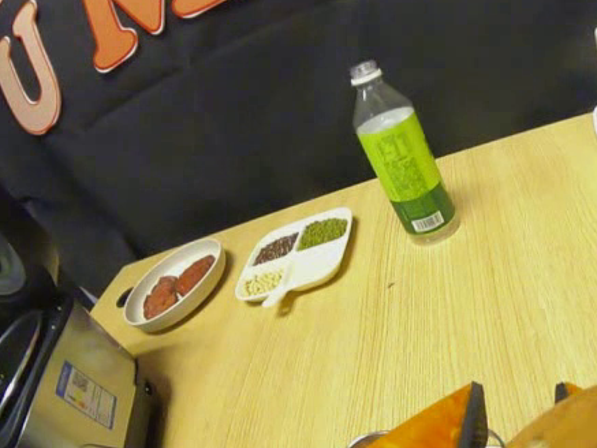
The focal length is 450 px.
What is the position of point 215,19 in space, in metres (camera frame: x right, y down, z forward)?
(-0.169, -0.344, 0.627)

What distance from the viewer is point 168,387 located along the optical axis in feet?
1.544

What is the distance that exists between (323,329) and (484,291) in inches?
6.24

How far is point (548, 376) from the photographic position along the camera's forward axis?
22.7 cm

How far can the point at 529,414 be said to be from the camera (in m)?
0.213

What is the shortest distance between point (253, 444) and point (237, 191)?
1.761 ft

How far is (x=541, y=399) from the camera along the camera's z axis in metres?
0.217

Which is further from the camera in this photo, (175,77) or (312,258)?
(175,77)

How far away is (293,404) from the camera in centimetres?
34.1

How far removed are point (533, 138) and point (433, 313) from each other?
1.150 feet

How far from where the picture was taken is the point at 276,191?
30.17 inches

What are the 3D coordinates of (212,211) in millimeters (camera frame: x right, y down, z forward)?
(-169, -24, 834)

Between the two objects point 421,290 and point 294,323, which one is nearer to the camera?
point 421,290

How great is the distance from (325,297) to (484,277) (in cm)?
17.2

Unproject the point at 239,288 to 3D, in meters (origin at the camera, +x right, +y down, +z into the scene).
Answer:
(-0.078, 0.088, 0.542)

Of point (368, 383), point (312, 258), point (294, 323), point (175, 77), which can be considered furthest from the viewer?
point (175, 77)

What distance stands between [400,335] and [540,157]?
314mm

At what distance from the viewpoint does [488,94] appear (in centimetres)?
55.7

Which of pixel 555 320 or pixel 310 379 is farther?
pixel 310 379

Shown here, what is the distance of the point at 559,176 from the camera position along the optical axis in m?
0.409

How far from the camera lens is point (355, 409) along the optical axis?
0.301 meters

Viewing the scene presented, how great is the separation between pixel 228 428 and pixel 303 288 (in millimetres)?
193

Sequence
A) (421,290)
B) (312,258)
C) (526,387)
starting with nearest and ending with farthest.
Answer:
(526,387) < (421,290) < (312,258)
